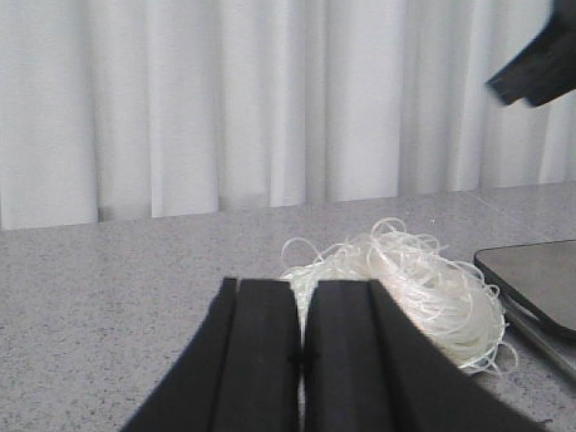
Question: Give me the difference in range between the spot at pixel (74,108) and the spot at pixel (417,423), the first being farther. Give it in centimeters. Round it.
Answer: 62 centimetres

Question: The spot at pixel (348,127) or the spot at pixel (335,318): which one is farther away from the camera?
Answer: the spot at pixel (348,127)

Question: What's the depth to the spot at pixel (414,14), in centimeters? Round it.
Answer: 76 centimetres

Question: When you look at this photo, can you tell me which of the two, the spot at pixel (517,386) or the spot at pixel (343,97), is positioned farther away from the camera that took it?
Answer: the spot at pixel (343,97)

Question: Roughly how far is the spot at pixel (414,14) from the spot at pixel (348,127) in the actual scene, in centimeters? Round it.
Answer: 17 centimetres

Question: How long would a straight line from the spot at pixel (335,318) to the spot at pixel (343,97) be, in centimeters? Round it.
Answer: 69 centimetres

